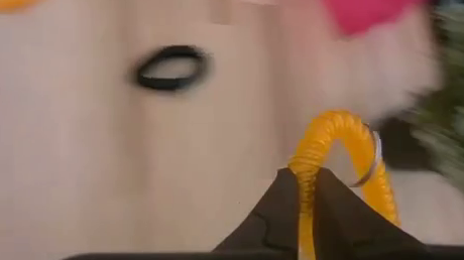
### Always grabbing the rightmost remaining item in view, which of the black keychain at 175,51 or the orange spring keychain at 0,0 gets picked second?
The orange spring keychain

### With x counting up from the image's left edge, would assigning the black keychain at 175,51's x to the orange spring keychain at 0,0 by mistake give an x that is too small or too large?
Too large

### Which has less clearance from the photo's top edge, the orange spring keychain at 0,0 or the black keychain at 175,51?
The orange spring keychain

